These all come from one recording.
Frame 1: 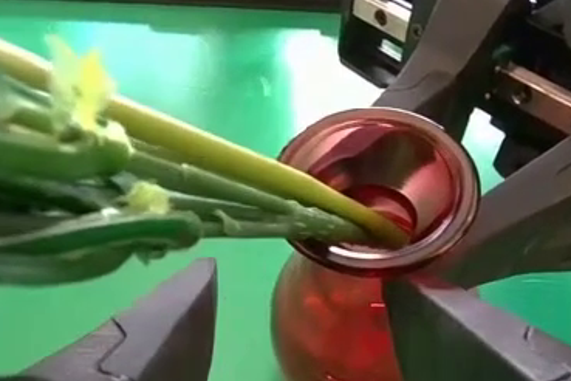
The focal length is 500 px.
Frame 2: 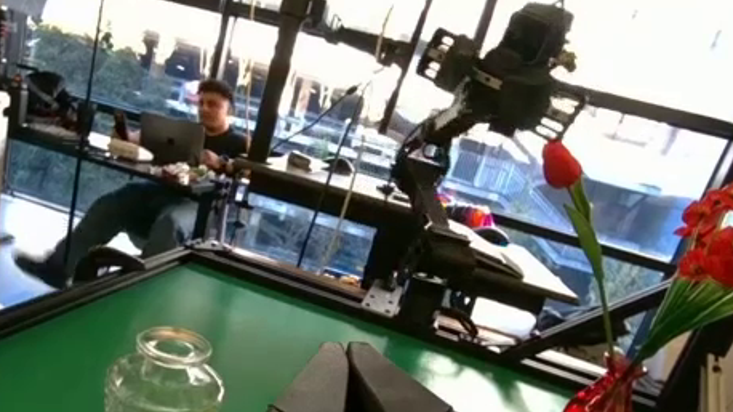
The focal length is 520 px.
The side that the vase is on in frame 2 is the left.
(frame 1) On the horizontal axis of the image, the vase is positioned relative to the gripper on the right.
